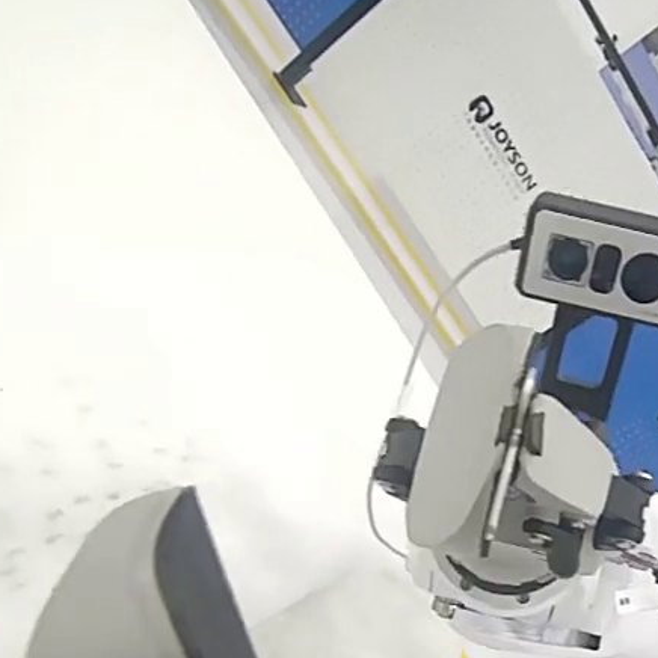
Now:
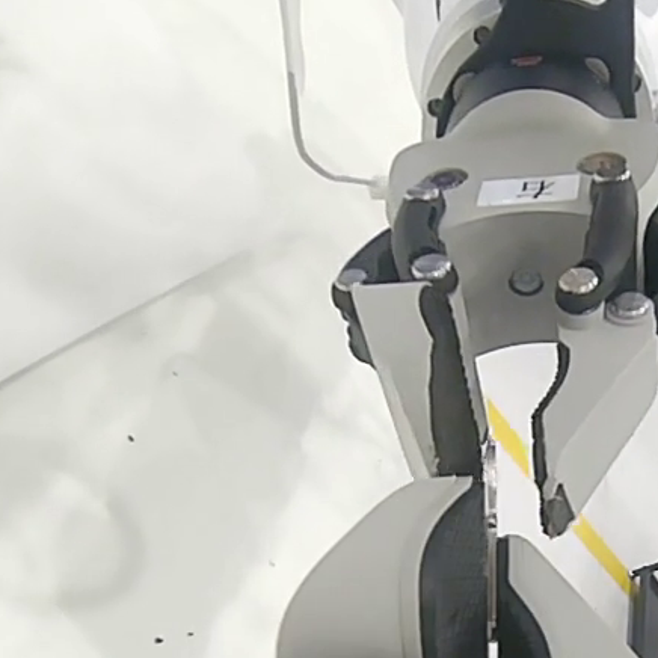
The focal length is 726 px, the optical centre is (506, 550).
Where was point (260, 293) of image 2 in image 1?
[343, 610]
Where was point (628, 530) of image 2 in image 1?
out of view
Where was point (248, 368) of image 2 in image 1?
out of view
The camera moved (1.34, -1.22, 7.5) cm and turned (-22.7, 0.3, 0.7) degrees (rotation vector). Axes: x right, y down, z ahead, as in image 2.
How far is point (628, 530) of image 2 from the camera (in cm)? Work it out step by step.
Match in image 1: out of view, so can't triangulate
Depth by eye ≈ 288.1 cm
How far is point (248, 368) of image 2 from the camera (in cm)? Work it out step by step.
Match in image 1: out of view, so can't triangulate
Depth by eye ≈ 29.6 cm
